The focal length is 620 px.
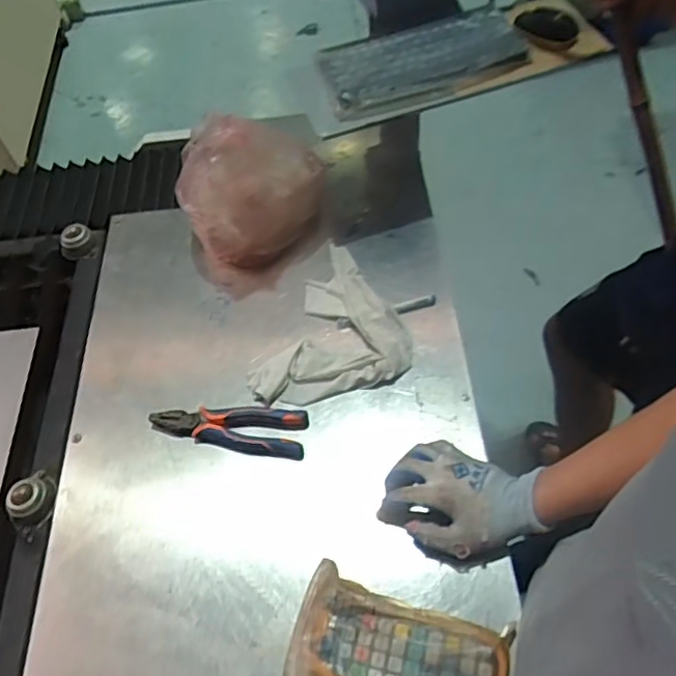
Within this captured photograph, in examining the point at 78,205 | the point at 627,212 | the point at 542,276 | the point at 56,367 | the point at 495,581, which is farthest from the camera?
the point at 627,212

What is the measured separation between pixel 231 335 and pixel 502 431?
52.24 inches

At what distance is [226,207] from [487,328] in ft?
3.606

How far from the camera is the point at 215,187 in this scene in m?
1.048

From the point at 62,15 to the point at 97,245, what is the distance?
77.21 inches

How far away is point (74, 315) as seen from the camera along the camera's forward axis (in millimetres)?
871

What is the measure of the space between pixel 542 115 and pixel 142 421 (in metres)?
1.643

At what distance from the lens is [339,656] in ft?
1.935

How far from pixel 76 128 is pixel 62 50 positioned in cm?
39.1

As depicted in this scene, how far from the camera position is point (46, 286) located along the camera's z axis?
3.145 ft

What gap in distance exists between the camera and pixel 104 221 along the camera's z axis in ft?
3.261

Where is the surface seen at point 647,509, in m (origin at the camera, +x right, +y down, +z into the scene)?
(0.178, 0.099, 0.357)

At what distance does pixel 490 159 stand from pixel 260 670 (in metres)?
1.698

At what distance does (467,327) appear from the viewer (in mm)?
1944

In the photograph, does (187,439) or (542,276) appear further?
(542,276)

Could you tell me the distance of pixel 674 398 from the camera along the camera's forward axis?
557 millimetres

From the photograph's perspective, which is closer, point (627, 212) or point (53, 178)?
point (53, 178)

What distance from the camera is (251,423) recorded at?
2.505 ft

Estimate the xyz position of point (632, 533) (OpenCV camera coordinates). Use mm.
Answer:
(173, 114, 362)

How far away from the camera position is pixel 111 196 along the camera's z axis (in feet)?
3.407

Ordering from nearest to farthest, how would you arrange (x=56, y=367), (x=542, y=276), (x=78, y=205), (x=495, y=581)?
(x=495, y=581), (x=56, y=367), (x=78, y=205), (x=542, y=276)

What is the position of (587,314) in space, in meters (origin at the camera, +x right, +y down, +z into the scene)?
(0.418, -0.039, 1.038)

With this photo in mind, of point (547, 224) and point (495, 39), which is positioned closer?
point (495, 39)
